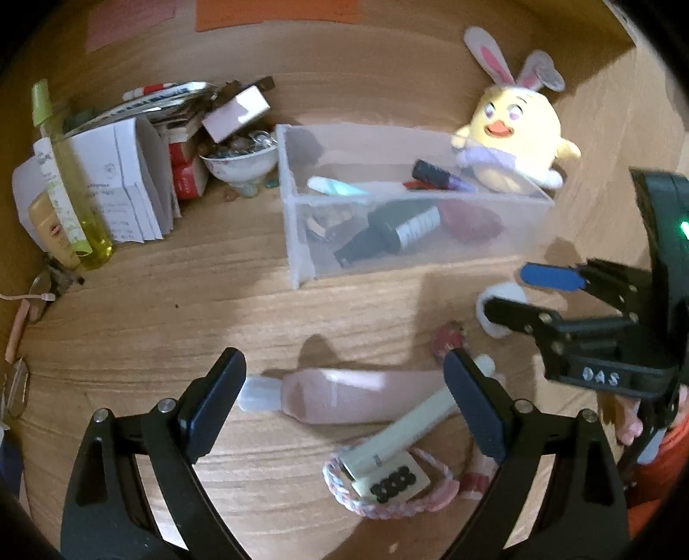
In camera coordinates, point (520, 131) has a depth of 25.4 cm.
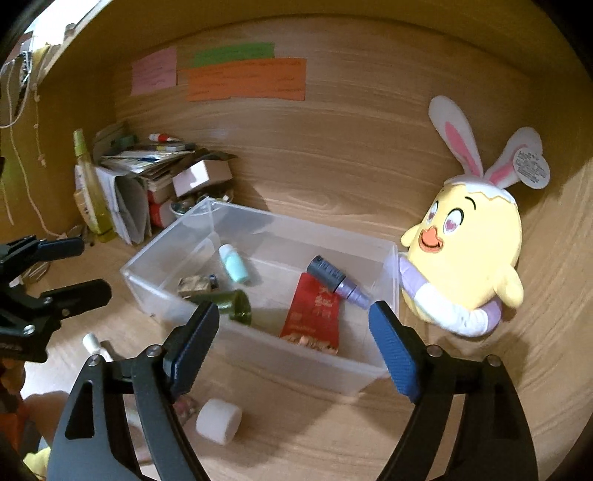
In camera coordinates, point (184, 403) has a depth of 15.6 cm.
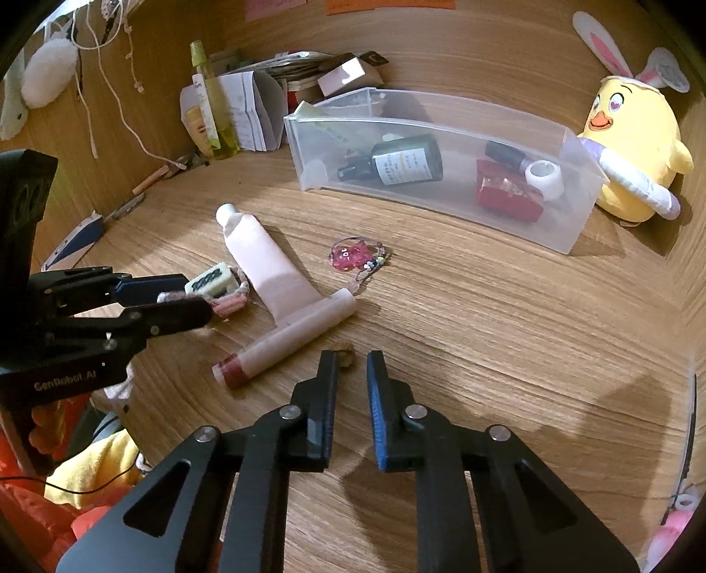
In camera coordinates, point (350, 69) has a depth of 28.2 cm.
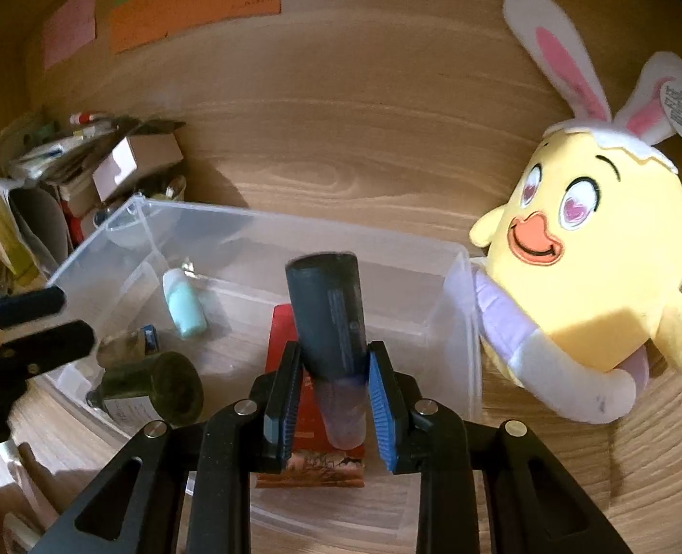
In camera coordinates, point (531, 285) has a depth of 13.3 cm.
